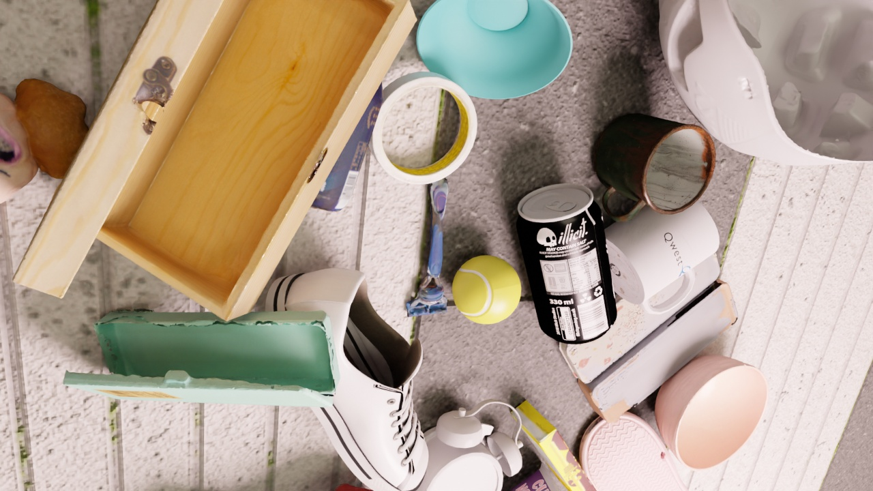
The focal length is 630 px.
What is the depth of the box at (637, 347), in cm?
73.0
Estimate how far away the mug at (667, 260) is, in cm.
65.5
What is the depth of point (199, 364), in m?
0.424
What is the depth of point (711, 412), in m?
0.746
